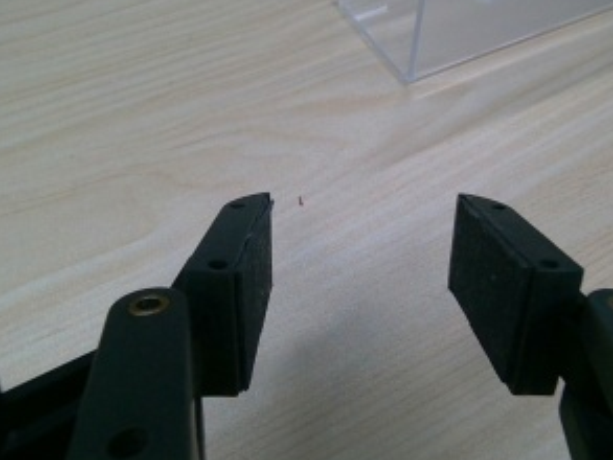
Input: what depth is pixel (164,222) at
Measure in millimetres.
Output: 152
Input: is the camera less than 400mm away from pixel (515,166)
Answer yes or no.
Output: yes
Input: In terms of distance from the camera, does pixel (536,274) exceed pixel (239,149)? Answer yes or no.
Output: no
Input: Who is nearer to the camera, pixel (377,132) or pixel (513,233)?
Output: pixel (513,233)
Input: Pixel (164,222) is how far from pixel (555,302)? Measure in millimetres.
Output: 119
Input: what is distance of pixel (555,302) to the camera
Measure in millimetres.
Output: 73
